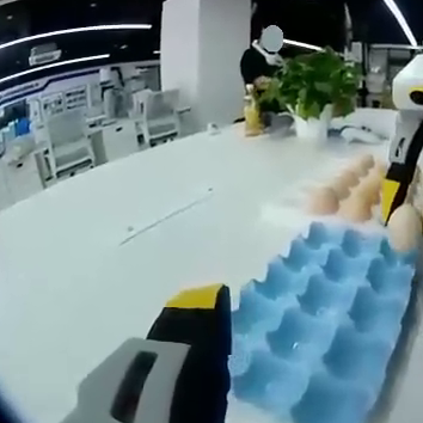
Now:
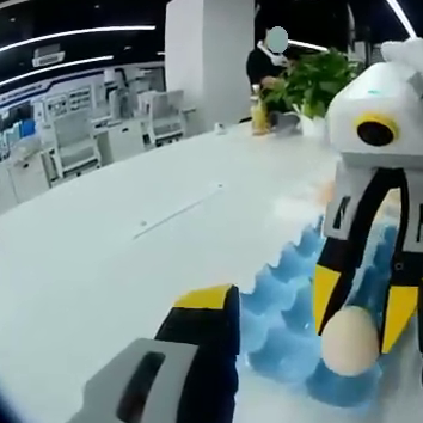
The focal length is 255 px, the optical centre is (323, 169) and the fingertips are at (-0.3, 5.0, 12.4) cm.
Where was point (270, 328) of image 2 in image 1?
[254, 350]
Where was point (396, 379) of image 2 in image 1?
[388, 404]
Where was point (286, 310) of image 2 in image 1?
[271, 331]
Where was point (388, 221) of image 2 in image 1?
[382, 232]
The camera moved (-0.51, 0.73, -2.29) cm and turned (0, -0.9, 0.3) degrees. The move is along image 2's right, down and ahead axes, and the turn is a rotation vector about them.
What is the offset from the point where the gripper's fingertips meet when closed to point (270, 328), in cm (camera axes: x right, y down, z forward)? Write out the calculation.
Same point in image 1: (254, 350)
Lens distortion: too large to triangulate
Depth ≈ 17.3 cm
Right of the camera ≈ -4.2 cm
Down from the camera ≈ 12.7 cm
From the fingertips = (right, down, depth) - fingertips = (-4.2, 12.7, 17.3) - (-0.3, 5.0, 12.4) = (-3.9, 7.7, 4.9) cm
Between the fingers? no
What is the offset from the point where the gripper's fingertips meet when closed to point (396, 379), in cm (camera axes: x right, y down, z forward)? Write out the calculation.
Same point in image 1: (388, 404)
Lens distortion: too large to triangulate
Depth ≈ 14.7 cm
Right of the camera ≈ 5.9 cm
Down from the camera ≈ 17.0 cm
From the fingertips = (right, down, depth) - fingertips = (5.9, 17.0, 14.7) - (-0.3, 5.0, 12.4) = (6.2, 12.0, 2.3) cm
Between the fingers? no
